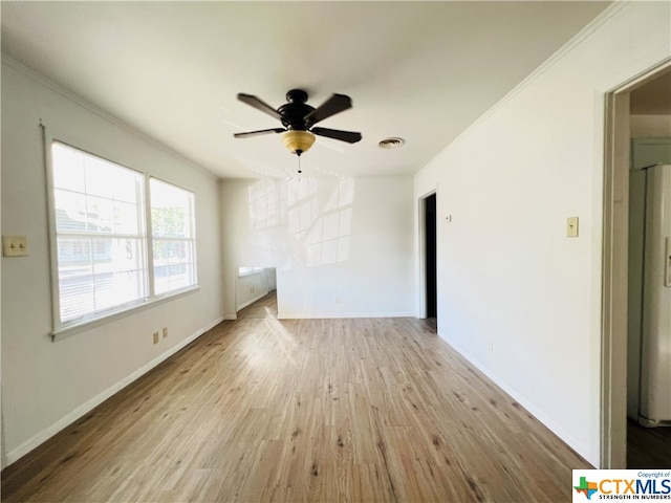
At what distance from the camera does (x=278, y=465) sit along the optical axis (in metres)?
1.50

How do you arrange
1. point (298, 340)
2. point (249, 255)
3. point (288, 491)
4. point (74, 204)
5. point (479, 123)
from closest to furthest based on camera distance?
point (288, 491) < point (74, 204) < point (479, 123) < point (298, 340) < point (249, 255)

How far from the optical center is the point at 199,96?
6.59ft

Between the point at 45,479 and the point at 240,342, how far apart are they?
214 cm

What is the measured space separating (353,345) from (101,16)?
356 cm

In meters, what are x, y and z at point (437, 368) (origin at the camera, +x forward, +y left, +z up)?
(2.68, -1.09, -1.25)

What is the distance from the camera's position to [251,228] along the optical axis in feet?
15.4

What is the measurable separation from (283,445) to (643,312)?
2595 mm

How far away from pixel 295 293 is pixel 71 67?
3783mm

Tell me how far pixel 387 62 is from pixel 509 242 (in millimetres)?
1692

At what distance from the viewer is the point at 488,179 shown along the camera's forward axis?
2.38m

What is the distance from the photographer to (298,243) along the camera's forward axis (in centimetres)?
468

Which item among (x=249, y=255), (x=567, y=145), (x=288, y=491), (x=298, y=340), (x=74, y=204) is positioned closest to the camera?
(x=288, y=491)

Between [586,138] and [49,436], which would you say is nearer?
[586,138]

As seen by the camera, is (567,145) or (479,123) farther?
(479,123)

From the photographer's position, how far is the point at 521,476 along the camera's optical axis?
55.4 inches

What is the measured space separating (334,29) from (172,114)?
1.73 metres

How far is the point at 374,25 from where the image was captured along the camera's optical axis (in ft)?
4.49

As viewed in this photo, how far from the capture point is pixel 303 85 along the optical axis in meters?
1.87

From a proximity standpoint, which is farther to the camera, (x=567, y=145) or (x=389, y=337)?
(x=389, y=337)

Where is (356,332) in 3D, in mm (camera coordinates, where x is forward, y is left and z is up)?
(3881, -333, -1258)

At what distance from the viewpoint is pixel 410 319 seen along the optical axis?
4492 mm

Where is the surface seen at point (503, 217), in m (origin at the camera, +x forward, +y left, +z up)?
(2.18, -1.46, 0.30)
